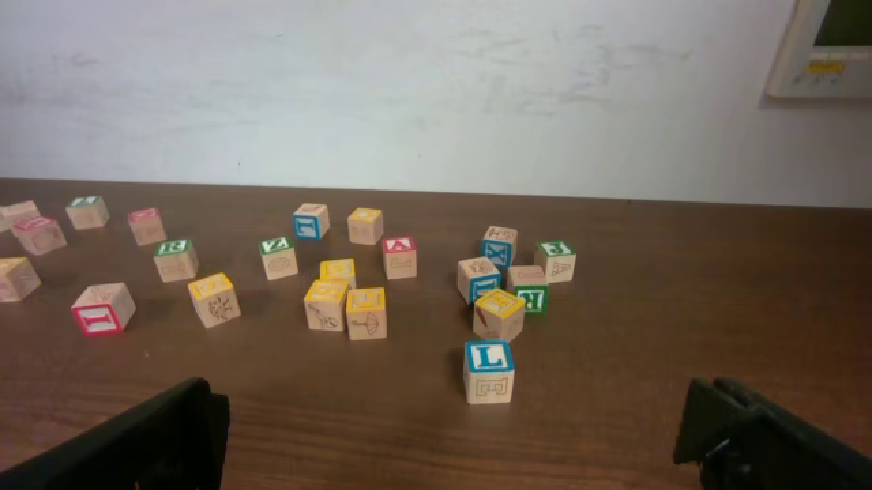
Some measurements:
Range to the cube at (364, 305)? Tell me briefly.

The estimated depth of the cube at (364, 305) from the camera is 35.5 centimetres.

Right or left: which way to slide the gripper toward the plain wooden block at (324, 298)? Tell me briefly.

Horizontally, the plain wooden block at (324, 298) is offset from the gripper to the left.

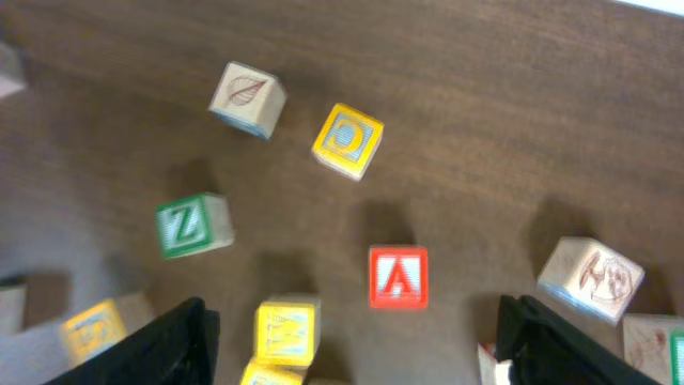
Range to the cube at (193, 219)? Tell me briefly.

The estimated depth of the cube at (193, 219) from the camera is 19.7 centimetres.

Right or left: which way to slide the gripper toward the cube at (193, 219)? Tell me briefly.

Horizontally, the cube at (193, 219) is offset from the gripper to the left.

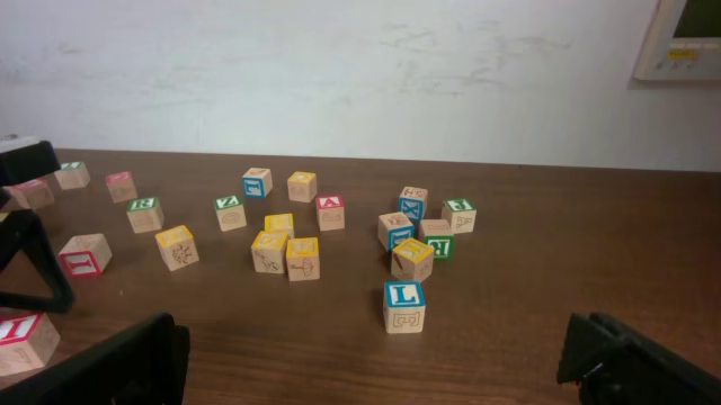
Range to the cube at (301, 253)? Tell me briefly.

The estimated depth of the cube at (301, 253) from the camera is 35.5 centimetres.

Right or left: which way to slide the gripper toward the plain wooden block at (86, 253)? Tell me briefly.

Horizontally, the plain wooden block at (86, 253) is offset from the gripper to the left.

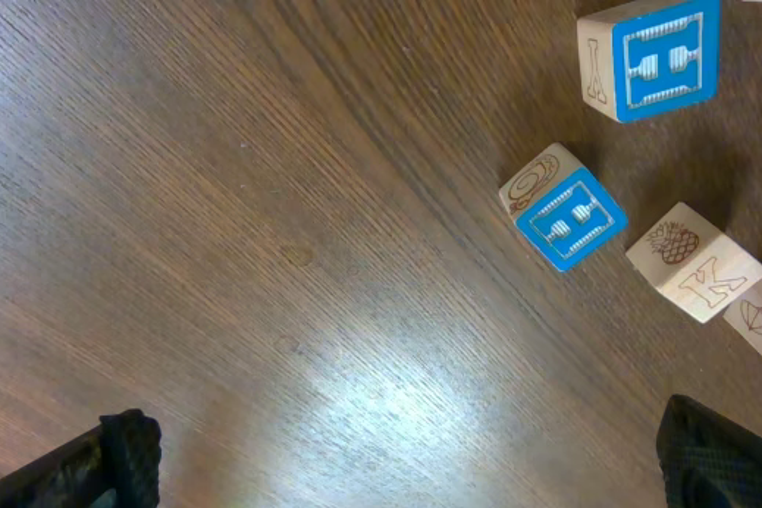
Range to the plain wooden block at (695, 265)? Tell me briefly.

The estimated depth of the plain wooden block at (695, 265) from the camera is 17.4 centimetres.

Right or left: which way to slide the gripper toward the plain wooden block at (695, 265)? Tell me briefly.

Horizontally, the plain wooden block at (695, 265) is offset from the gripper to the right.

